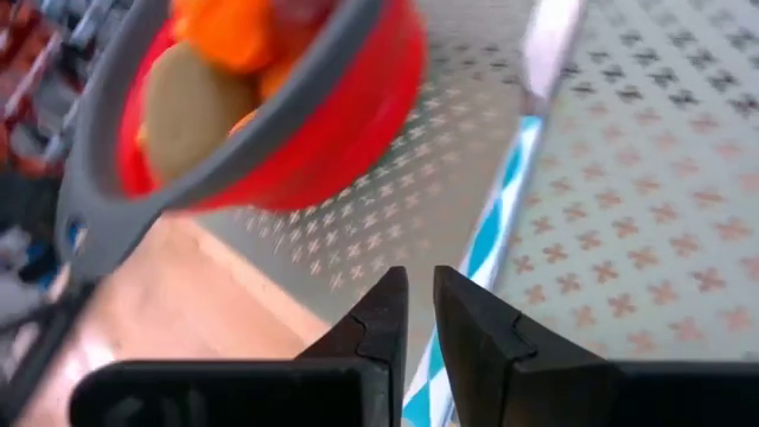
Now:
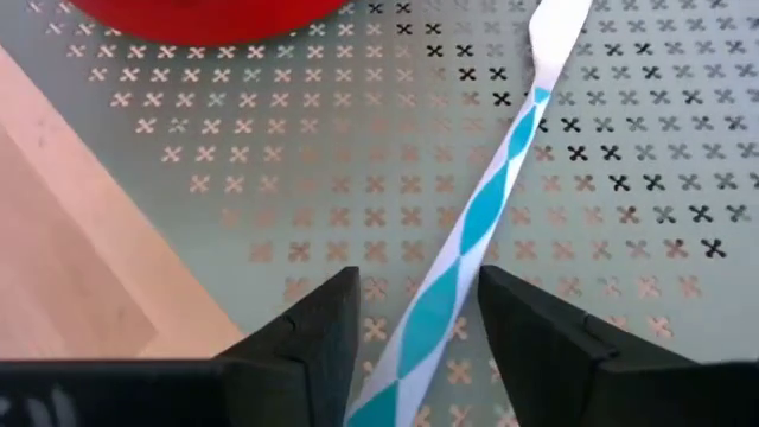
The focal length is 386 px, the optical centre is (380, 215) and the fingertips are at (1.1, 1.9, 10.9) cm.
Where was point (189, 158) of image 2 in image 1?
[348, 278]
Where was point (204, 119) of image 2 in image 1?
[348, 245]
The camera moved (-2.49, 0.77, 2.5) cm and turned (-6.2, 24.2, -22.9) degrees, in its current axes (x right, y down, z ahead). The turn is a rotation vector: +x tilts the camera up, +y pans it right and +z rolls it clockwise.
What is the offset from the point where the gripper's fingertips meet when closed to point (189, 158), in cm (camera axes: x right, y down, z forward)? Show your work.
Match in image 1: (348, 278)
Lens distortion: small
Corrected for the turn = (348, 278) rotated by (6.2, -24.2, 22.9) degrees = (155, 187)
Disparity in x = 155 - 189 = -34 px
Pixels from centre = 155 - 380 = -225 px
Depth = (focal length · move right - pixels from centre · move ahead) / disparity = (386 · (-2.49) - (-225) · 2.5) / (-34) = (-961.14 - (-562.5)) / (-34) = -398.64 / (-34) = 11.7 cm
Right of the camera = (x - centre x) · depth / focal length = (189 - 380) · 11.7 / 386 = -5.8 cm
Down from the camera = (y - centre y) · depth / focal length = (158 - 215) · 11.7 / 386 = -1.7 cm
From the fingertips = (right, down, depth) - fingertips = (-5.8, -1.7, 11.7) - (1.1, 1.9, 10.9) = (-6.9, -3.6, 0.8) cm
If I closed now, would that point be between the fingertips? no
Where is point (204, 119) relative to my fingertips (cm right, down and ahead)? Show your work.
Match in image 1: (348, 245)
Lens distortion: small
Corrected for the turn = (348, 245) rotated by (6.2, -24.2, 22.9) degrees = (169, 152)
Disparity in x = 169 - 204 = -35 px
Pixels from centre = 169 - 380 = -211 px
Depth = (focal length · move right - pixels from centre · move ahead) / disparity = (386 · (-2.49) - (-211) · 2.5) / (-35) = (-961.14 - (-527.5)) / (-35) = -433.64 / (-35) = 12.4 cm
Right of the camera = (x - centre x) · depth / focal length = (204 - 380) · 12.4 / 386 = -5.7 cm
Down from the camera = (y - centre y) · depth / focal length = (119 - 215) · 12.4 / 386 = -3.1 cm
From the fingertips = (right, down, depth) - fingertips = (-5.7, -3.1, 12.4) - (1.1, 1.9, 10.9) = (-6.8, -5.0, 1.5) cm
If I closed now, would that point be between the fingertips? no
